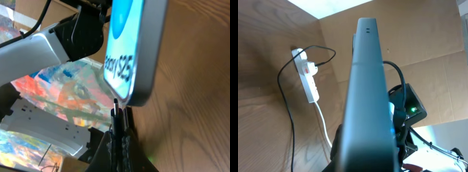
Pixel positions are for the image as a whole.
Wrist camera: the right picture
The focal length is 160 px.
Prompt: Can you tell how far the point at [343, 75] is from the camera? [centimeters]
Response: 102.1

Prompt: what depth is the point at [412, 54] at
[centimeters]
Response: 89.0

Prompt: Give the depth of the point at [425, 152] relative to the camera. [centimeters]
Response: 33.4

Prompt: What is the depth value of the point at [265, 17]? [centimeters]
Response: 48.5

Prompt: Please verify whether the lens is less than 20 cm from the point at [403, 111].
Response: no

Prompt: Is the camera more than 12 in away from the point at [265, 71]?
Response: yes

